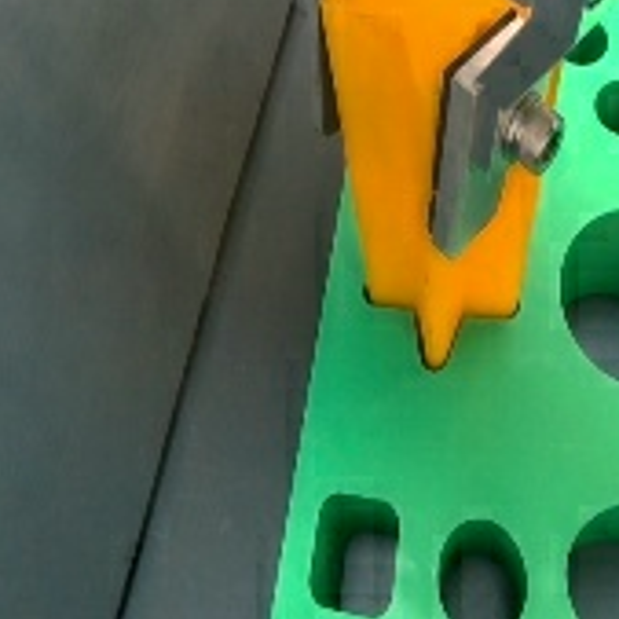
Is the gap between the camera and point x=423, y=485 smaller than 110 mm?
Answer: Nope.
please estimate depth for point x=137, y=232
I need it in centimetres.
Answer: About 26.9 cm.
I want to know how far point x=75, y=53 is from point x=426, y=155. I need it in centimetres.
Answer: About 19.3 cm.
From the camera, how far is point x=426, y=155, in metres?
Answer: About 0.138 m.
